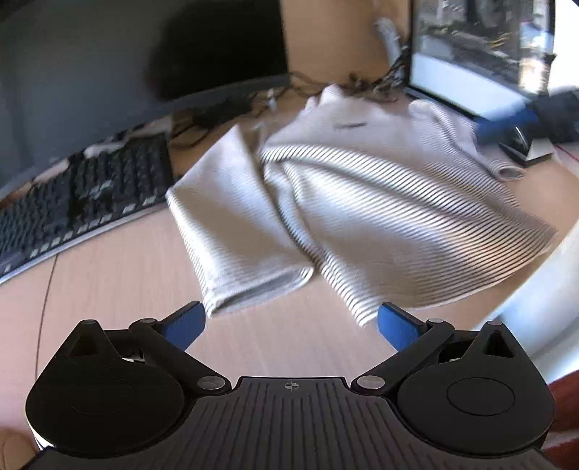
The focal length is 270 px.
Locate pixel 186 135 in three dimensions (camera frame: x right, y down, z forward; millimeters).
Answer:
(-193, -184, 433)

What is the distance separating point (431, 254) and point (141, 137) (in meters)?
0.392

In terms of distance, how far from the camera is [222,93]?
0.301 meters

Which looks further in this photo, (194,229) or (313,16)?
(313,16)

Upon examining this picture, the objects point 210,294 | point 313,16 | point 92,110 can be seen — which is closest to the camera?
point 210,294

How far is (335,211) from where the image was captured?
0.256 meters

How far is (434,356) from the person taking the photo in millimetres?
72

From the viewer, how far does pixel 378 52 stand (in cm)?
52.2

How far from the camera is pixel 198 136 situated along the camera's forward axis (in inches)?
16.77

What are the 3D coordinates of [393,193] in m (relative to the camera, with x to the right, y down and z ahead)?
(0.099, -0.043, 0.251)

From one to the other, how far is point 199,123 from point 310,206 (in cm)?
32.6

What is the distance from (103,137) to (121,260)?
17.2cm

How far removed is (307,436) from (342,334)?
0.142 meters

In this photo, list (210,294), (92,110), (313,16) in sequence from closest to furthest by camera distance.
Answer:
(210,294)
(92,110)
(313,16)

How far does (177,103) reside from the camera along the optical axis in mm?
288

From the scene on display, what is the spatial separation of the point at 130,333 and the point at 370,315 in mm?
155

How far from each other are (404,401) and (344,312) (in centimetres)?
14.1

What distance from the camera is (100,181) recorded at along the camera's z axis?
272 millimetres

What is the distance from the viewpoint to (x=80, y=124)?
0.798 ft

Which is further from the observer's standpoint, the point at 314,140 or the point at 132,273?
the point at 314,140

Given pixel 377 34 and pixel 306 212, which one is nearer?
pixel 306 212

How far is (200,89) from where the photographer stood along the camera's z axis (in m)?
0.288

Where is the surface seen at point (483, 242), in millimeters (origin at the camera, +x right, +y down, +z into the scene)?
(178, 4, 207)
